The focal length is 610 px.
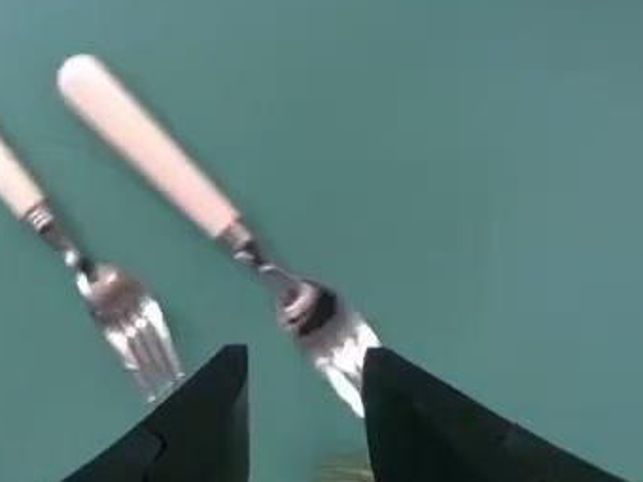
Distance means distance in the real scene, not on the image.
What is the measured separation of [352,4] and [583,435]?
16.9 centimetres

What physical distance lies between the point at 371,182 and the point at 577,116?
7.0 cm

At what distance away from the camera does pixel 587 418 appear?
8.79 inches

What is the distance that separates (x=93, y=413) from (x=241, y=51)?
0.463 ft

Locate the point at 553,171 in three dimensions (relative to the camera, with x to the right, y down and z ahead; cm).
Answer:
(7.7, -2.3, 21.6)

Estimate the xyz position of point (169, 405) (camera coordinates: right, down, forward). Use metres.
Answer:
(-0.020, 0.021, 0.077)

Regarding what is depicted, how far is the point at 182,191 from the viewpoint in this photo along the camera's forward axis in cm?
20.8

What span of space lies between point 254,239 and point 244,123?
0.131 ft

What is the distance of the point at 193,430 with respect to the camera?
70 mm

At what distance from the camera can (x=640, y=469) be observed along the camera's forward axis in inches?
8.87

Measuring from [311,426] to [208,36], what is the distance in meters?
0.14

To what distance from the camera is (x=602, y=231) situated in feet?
0.71

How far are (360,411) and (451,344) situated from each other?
40 millimetres

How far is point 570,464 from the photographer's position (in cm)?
6.8

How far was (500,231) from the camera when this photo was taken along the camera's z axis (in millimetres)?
217

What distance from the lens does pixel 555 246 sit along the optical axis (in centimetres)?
21.8

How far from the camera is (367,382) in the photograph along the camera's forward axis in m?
0.10

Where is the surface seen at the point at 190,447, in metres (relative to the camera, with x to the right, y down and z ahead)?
(-0.015, 0.023, 0.066)
